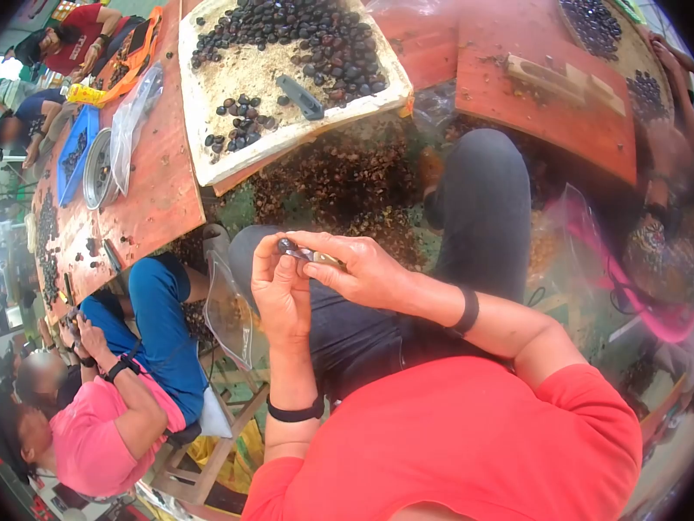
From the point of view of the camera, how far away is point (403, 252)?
80.7 cm

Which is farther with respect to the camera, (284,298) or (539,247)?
(539,247)

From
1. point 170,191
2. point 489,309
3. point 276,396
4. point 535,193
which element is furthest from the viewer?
point 535,193

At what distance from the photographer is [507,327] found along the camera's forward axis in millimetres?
284

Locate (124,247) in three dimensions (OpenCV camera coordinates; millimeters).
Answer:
(-596, -36, 533)

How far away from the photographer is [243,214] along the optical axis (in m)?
0.910

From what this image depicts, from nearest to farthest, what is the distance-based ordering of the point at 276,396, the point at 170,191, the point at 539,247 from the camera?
the point at 276,396
the point at 170,191
the point at 539,247

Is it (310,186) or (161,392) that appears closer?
(161,392)

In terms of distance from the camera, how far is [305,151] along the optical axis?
2.686 ft

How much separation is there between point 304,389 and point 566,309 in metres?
0.985

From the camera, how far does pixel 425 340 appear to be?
367mm

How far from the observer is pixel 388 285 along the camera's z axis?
0.912 feet

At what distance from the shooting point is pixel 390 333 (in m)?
0.435

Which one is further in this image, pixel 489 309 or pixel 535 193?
pixel 535 193

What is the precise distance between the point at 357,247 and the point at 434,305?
10.8 cm

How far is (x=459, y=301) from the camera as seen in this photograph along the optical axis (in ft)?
0.954

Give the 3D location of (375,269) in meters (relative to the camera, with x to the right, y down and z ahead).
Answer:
(0.029, 0.009, 0.275)

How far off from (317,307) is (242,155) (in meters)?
0.308

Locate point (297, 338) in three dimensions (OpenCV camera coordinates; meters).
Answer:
(-0.062, 0.098, 0.324)

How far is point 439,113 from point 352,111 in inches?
16.20

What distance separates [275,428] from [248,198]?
30.68 inches

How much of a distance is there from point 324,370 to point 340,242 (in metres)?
0.253

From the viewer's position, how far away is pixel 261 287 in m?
0.308
